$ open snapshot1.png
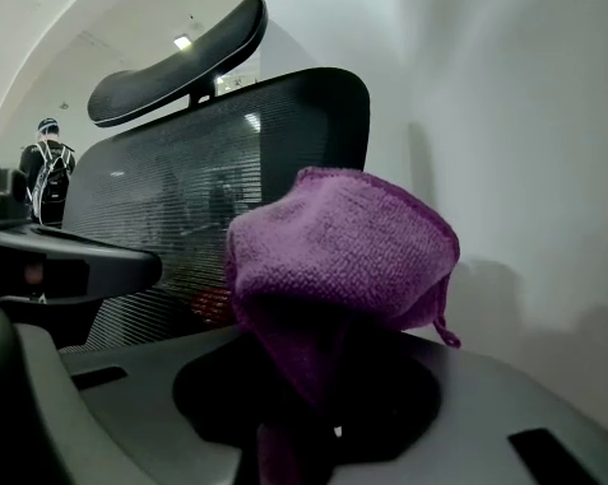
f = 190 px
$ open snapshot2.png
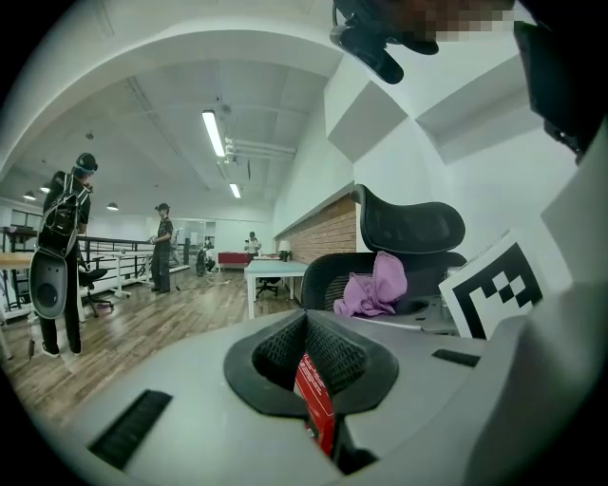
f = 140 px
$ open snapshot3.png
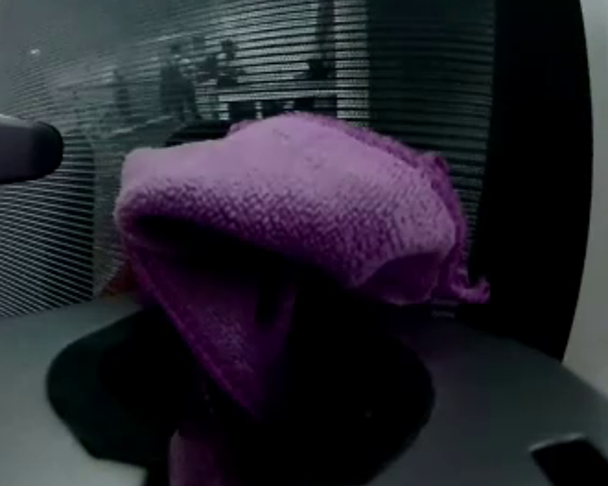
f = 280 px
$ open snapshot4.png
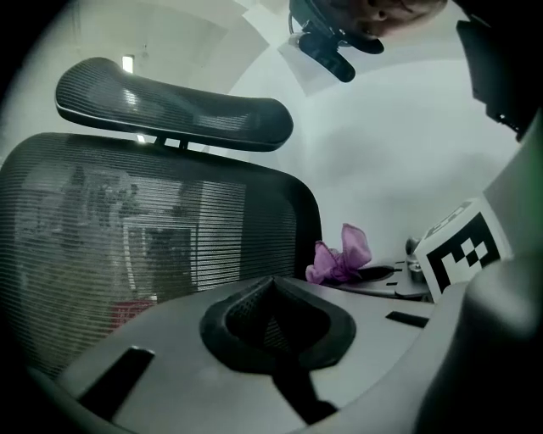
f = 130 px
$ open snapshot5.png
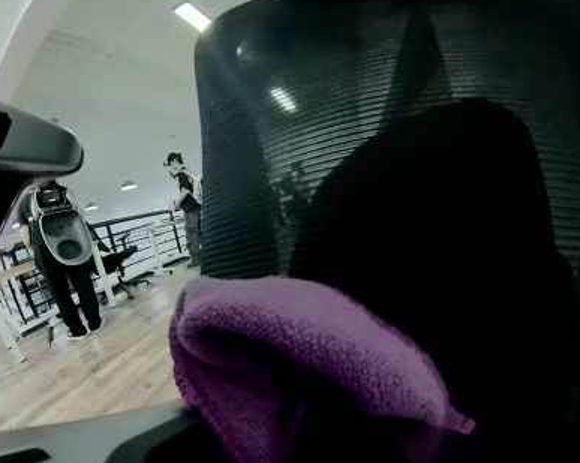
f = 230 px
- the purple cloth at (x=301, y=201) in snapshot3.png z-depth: 6.2 centimetres
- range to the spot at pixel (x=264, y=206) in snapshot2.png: 492.3 centimetres
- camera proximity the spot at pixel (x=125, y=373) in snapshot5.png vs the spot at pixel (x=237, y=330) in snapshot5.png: the spot at pixel (x=237, y=330) in snapshot5.png
